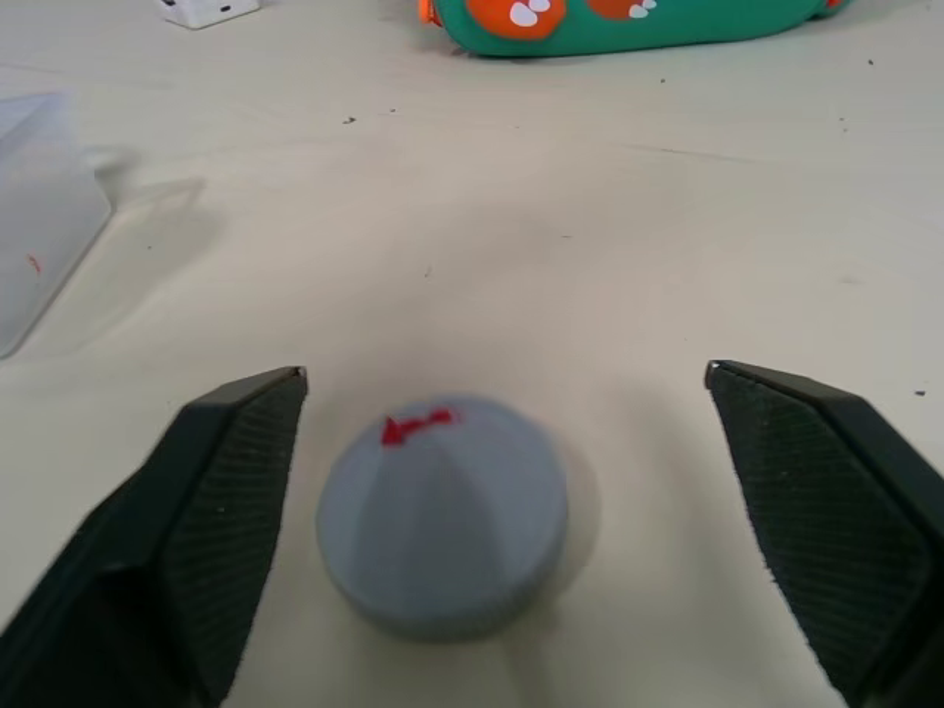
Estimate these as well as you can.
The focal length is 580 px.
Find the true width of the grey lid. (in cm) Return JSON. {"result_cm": 4.9}
